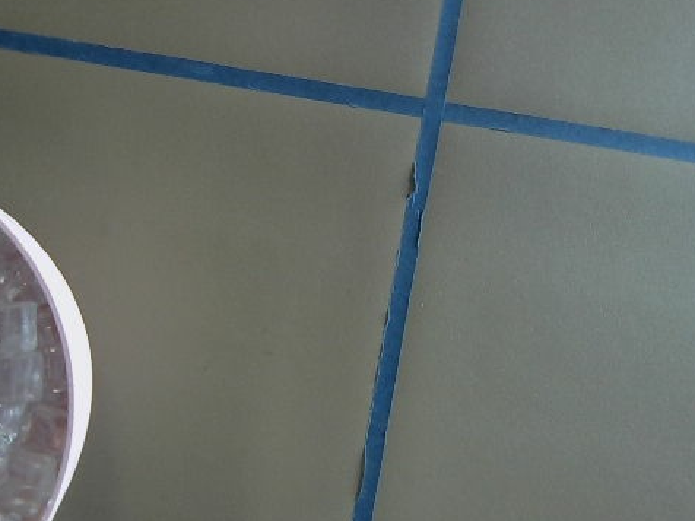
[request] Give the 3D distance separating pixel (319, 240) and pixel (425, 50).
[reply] The distance from pixel (319, 240) to pixel (425, 50) is 4.4 inches.
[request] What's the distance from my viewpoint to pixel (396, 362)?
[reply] In this image, the depth of pixel (396, 362) is roughly 13.9 inches.
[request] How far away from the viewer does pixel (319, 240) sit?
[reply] In this image, the depth of pixel (319, 240) is roughly 13.9 inches.
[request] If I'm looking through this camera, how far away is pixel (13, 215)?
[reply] The estimated depth of pixel (13, 215) from the camera is 13.7 inches.
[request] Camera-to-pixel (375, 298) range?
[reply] Looking through the camera, pixel (375, 298) is about 13.9 inches away.
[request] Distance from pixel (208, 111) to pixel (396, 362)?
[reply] The segment joining pixel (396, 362) and pixel (208, 111) has a length of 6.5 inches.
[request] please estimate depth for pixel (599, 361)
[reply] The z-distance from the camera to pixel (599, 361) is 14.0 inches.
